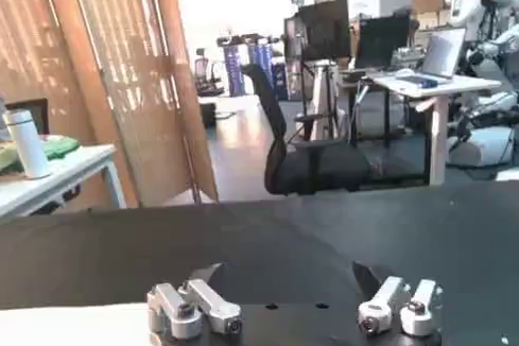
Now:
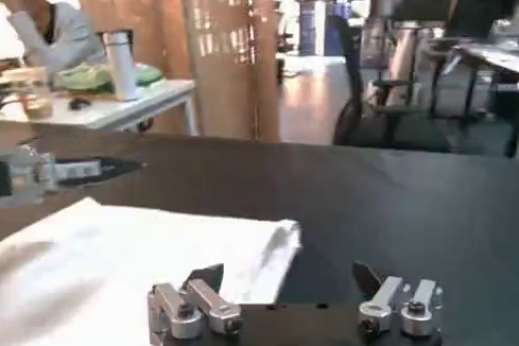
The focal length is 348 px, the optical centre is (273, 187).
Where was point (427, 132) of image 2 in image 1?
[349, 159]
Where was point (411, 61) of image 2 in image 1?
[327, 94]
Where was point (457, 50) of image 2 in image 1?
[365, 80]
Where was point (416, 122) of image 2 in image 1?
[337, 152]
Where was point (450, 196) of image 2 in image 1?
[346, 241]
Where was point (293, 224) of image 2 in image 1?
hidden
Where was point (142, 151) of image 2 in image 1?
[49, 237]
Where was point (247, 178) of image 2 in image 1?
[156, 253]
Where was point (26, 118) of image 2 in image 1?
out of view
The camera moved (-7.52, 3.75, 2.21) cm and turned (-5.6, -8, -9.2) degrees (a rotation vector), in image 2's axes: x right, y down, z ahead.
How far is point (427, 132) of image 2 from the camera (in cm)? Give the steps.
Match in image 1: (349, 159)
Lens distortion: small
Without the rotation = (349, 159) rotated by (5.6, 8, 9.2) degrees = (409, 140)
Shift in x = 409 - 427 = -18 px
Pixels from centre = 409 - 273 = 136 px
Depth = (focal length * move right - pixels from centre * move ahead) / shift = (348 * (-7.52) - 136 * 2.21) / (-18) = (-2616.96 - 300.56) / (-18) = -2917.52 / (-18) = 162.1 cm
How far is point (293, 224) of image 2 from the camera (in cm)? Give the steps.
Match in image 1: hidden, so can't triangulate
Estimated depth: about 38.9 cm
